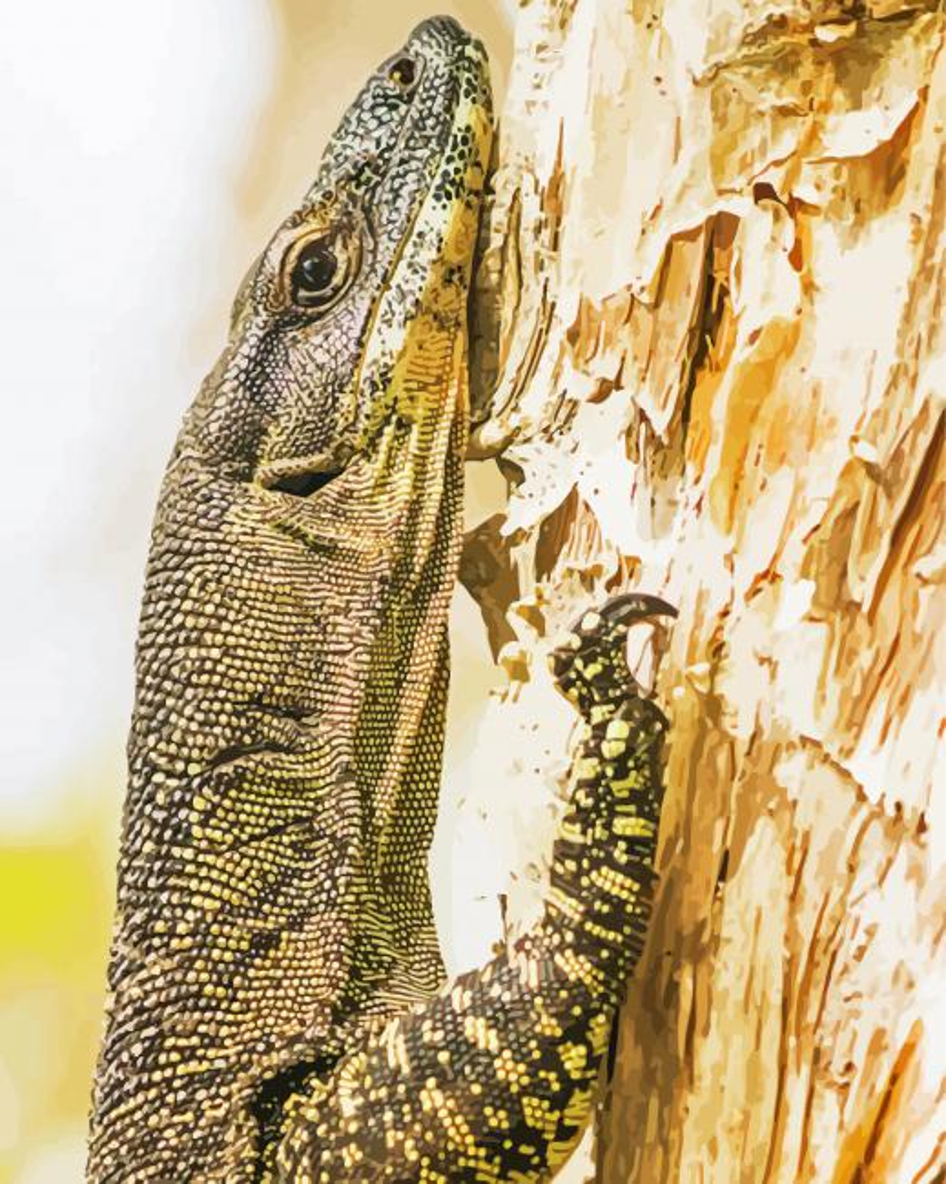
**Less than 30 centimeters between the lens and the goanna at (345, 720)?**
No

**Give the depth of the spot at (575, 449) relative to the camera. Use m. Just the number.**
0.378

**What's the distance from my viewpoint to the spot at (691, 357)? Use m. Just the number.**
0.354

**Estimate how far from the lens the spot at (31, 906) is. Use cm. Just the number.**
46.7

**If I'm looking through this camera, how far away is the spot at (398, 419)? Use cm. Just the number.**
39.9

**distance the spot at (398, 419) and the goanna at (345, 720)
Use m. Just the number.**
0.062

